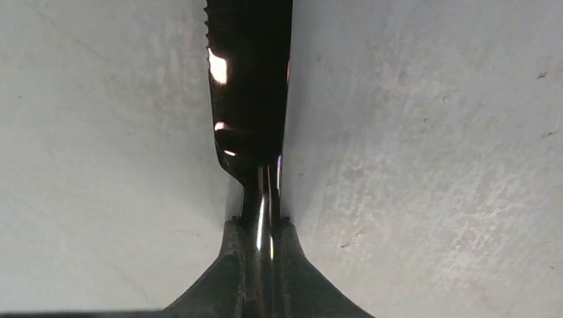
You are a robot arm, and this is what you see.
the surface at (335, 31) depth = 10.0 centimetres
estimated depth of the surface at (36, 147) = 12.9 centimetres
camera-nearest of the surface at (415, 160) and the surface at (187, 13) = the surface at (187, 13)
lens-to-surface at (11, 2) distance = 9.9 centimetres
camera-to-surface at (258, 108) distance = 11.1 centimetres
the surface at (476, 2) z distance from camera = 9.4 centimetres
